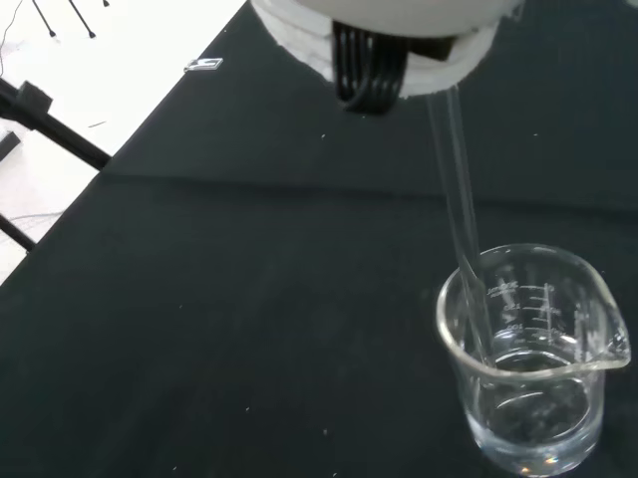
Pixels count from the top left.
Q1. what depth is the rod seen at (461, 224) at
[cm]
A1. 41.7 centimeters

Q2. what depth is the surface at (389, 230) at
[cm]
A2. 43.4 centimeters

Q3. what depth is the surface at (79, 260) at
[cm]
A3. 51.3 centimeters

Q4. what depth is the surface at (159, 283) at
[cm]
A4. 46.4 centimeters

